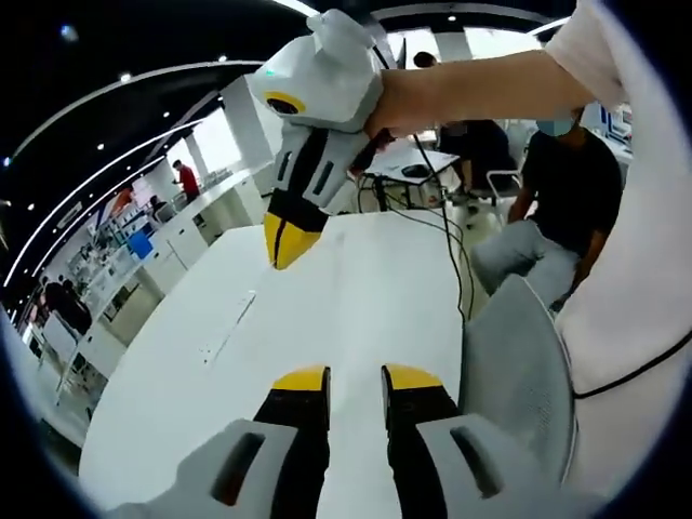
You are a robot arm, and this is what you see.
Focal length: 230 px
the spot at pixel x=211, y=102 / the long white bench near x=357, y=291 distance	235.7 inches.
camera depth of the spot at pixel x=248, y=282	28.3 inches.
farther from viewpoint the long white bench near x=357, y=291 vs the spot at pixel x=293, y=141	The long white bench near x=357, y=291.
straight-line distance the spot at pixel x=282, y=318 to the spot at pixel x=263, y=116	170.3 inches.
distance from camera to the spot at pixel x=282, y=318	21.8 inches.
